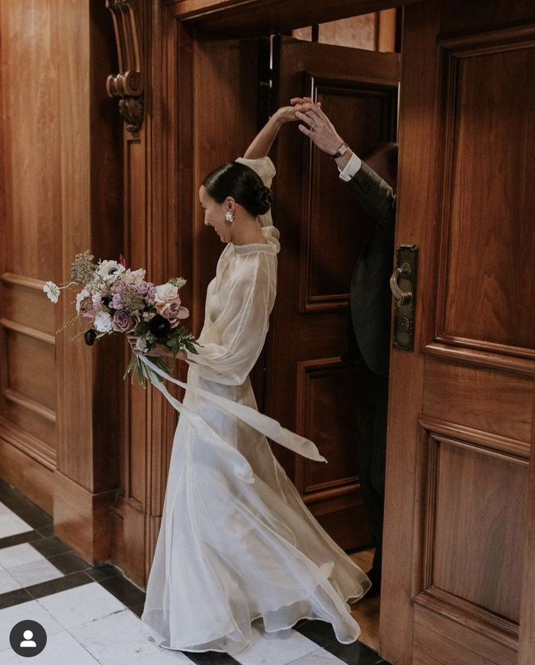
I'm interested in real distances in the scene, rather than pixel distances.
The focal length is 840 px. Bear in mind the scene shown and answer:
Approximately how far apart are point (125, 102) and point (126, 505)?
157 cm

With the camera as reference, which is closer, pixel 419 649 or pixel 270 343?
pixel 419 649

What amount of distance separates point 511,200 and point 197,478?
137 centimetres

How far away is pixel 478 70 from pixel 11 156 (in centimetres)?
268

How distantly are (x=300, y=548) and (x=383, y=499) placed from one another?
0.42 m

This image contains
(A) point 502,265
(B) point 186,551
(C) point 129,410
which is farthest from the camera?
(C) point 129,410

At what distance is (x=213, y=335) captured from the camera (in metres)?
2.84

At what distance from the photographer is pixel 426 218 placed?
243 cm

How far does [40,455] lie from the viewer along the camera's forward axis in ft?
13.4

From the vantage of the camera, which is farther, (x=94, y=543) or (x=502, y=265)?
(x=94, y=543)

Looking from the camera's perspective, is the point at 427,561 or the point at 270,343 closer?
the point at 427,561

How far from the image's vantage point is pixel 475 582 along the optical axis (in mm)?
2473

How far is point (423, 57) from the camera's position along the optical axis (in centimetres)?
240

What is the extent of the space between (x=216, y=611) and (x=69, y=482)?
1142 mm

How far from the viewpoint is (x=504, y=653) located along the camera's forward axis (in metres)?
2.38

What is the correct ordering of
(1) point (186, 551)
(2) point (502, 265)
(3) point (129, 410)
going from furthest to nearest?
(3) point (129, 410)
(1) point (186, 551)
(2) point (502, 265)

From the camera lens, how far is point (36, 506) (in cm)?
414

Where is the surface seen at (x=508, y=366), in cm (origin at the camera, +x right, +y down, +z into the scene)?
(65, 9, 226)

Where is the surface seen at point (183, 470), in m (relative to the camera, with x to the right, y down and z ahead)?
(-0.29, 0.47, 2.88)

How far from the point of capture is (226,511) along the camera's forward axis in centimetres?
287

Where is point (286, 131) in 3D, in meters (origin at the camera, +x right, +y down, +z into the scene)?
(0.07, -0.76, 3.18)

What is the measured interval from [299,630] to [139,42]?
218 centimetres

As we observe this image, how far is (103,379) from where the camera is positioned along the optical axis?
11.3ft
